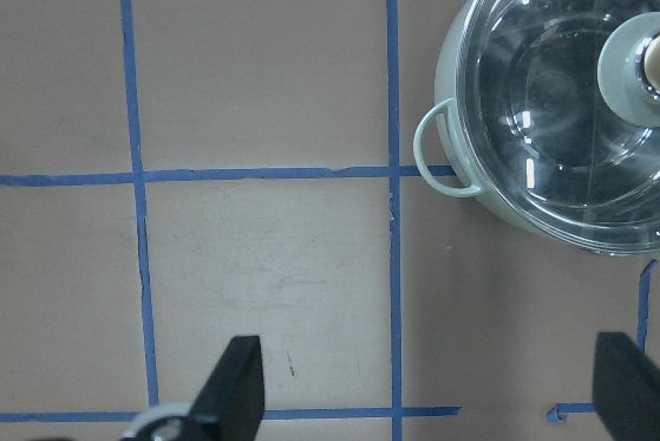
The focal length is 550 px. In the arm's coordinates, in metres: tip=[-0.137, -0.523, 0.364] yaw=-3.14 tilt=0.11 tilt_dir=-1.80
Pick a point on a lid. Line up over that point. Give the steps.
Lid: pixel (607, 59)
Where the gripper would land: (398, 218)
Gap right in the picture ~ 0.126 m
Gap up in the picture ~ 0.115 m
Picture right, in the arm's axes = (cos(yaw), sin(yaw)) = (cos(-3.14), sin(-3.14)) = (-1.000, -0.002)
Picture up, in the arm's axes = (-sin(yaw), cos(yaw)) = (0.002, -1.000)
Move = gap right * picture right + gap up * picture up = 0.126 * (-1.000, -0.002) + 0.115 * (0.002, -1.000) = (-0.126, -0.115) m
Goal = tip + move = (-0.137, -0.523) + (-0.126, -0.115) = (-0.263, -0.638) m
Length of the move = sqrt((-0.126)**2 + (-0.115)**2) = 0.171 m
Lined up already (within 0.02 m)? 0.171 >= 0.02, so no
